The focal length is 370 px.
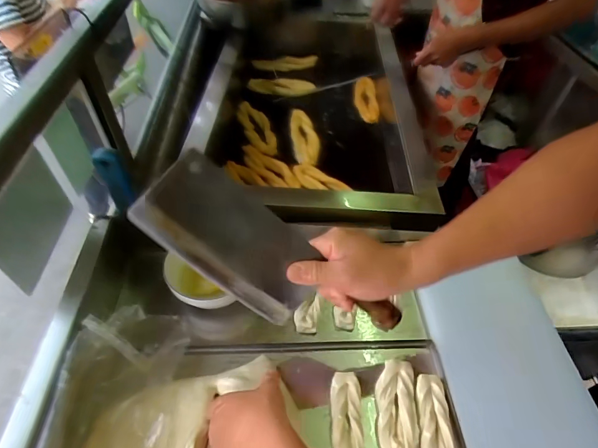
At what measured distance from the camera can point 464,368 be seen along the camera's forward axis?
0.574m

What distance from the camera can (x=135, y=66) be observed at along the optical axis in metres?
2.365

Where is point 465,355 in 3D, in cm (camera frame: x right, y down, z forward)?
(26.1, 20.6, 57.8)

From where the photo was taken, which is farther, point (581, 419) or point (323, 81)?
point (323, 81)

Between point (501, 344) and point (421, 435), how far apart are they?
0.728 feet

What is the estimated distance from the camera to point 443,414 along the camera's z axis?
18.23 inches

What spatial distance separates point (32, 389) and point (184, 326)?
0.181 m

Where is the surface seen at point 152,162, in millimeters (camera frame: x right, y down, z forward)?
(-375, -158, 944)

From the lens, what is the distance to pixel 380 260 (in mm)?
359

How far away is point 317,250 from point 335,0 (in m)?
1.701

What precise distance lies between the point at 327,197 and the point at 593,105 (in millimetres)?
1378

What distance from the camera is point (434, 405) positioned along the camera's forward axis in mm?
469

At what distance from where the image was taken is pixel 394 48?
1.247 metres

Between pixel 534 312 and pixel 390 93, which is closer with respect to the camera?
pixel 534 312

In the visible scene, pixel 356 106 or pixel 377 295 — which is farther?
pixel 356 106

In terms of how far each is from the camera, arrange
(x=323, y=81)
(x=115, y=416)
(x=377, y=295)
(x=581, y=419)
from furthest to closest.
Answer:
(x=323, y=81)
(x=581, y=419)
(x=115, y=416)
(x=377, y=295)

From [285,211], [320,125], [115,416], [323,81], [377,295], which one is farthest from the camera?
[323,81]

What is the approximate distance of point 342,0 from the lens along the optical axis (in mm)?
1717

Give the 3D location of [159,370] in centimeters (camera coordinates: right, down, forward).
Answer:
(-18.3, 19.3, 48.5)

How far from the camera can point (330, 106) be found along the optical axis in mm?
1239

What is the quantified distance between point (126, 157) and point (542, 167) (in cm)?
74.6

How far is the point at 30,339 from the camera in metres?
1.692

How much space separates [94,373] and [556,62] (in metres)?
1.710
